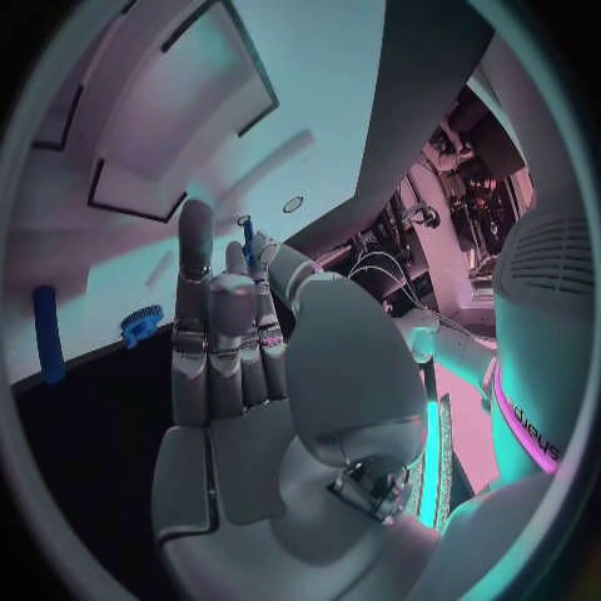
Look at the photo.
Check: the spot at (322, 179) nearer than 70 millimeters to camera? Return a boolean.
False
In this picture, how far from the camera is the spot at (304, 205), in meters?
0.181
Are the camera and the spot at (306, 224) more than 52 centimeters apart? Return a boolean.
False
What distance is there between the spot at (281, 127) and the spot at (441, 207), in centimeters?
324.5
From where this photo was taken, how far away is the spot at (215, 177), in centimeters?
7.6
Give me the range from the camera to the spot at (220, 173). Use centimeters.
7.6
